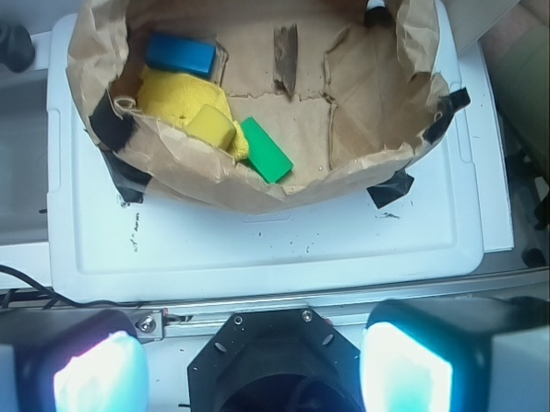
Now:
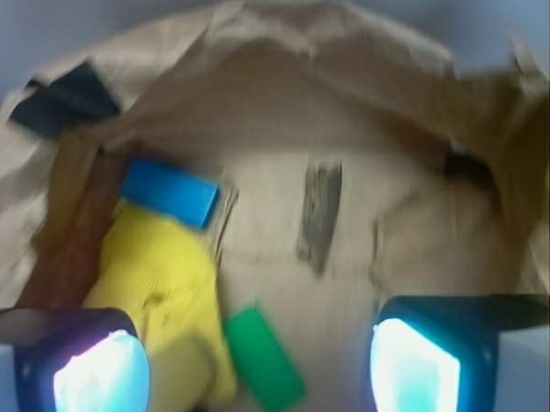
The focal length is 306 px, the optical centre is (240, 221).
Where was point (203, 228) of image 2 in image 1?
[208, 75]
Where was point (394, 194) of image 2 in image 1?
[333, 43]
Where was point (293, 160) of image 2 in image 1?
[264, 28]
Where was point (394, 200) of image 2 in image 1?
[334, 46]
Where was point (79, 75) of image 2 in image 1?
out of view
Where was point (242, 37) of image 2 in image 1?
out of view
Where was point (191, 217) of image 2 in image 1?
[199, 69]
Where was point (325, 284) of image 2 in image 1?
[295, 104]
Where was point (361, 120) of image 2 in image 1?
out of view
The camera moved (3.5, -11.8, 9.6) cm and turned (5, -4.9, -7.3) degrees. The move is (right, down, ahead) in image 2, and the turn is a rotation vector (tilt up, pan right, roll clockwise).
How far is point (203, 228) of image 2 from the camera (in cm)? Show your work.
Same point in image 1: (208, 75)
Lens distortion: small
Corrected for the turn = (208, 75) rotated by (-5, 4.9, 7.3) degrees = (251, 106)
Parallax in y = 106 - 228 = -122 px
Pixels from centre = 106 - 221 = -115 px
Depth = (focal length * move down - pixels from centre * move ahead) / parallax = (306 * (-11.8) - (-115) * 9.6) / (-122) = (-3610.8 - (-1104)) / (-122) = -2506.8 / (-122) = 20.5 cm
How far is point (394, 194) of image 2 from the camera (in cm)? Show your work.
Same point in image 1: (333, 43)
Lens distortion: too large to triangulate
Depth by eye: about 19.8 cm
